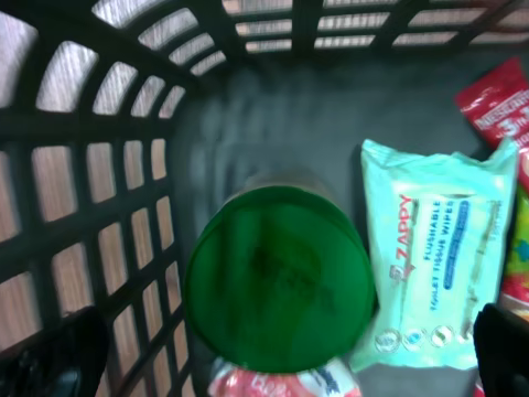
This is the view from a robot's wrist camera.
Because of the red stick sachet seen at x=501, y=106, which side of the frame is the safe lane, left or right?
left

If the camera pans right, does the basket seen at x=123, y=103 leave the frame later or earlier than whatever is at the centre right now?
earlier

Counting everything to the gripper's left as seen by the camera, is the red stick sachet seen at x=501, y=106 one of the things counted?
no

